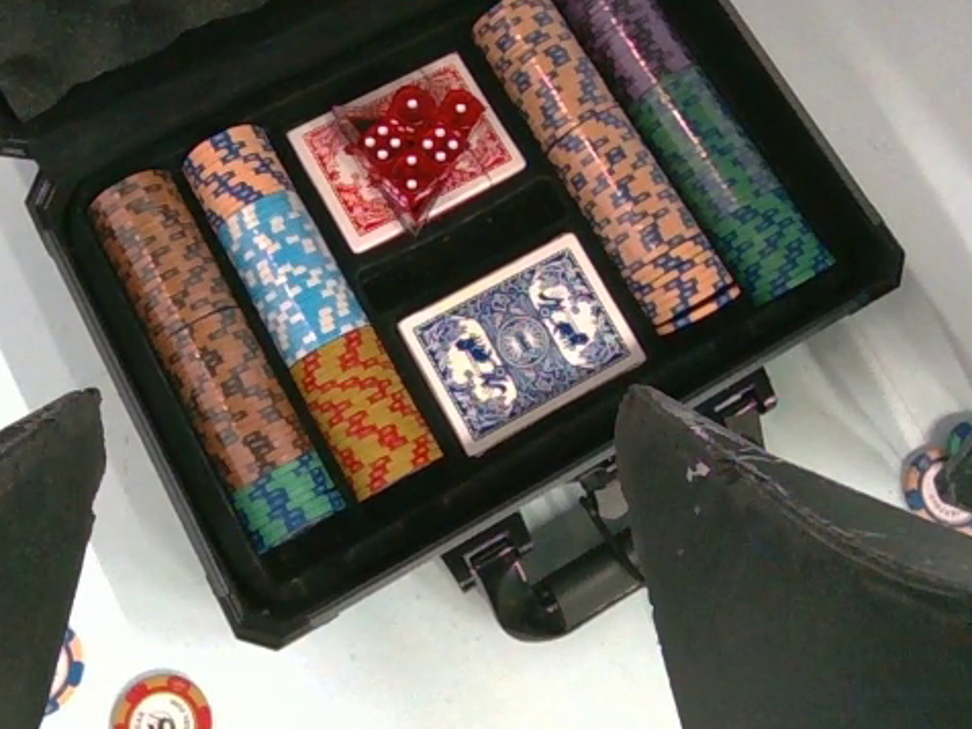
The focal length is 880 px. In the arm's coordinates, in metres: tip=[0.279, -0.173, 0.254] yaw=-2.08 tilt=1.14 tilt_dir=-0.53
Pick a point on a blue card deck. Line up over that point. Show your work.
Blue card deck: pixel (523, 339)
Where the gripper would land: (337, 487)
Gap right in the picture ≈ 0.080 m
Gap up in the picture ≈ 0.063 m
Picture right, in the arm's axes = (cos(yaw), sin(yaw)) = (cos(-2.08), sin(-2.08)) = (-0.487, -0.873)
Picture up, in the arm's axes = (-sin(yaw), cos(yaw)) = (0.873, -0.487)
Move = gap right × picture right + gap up × picture up = 0.080 × (-0.487, -0.873) + 0.063 × (0.873, -0.487) = (0.016, -0.101) m
New position = tip + move = (0.279, -0.173) + (0.016, -0.101) = (0.295, -0.274) m
Distance to move = √(0.016² + (-0.101)²) = 0.102 m
Lined up before the move (within 0.02 m)? 0.102 ≥ 0.02, so no
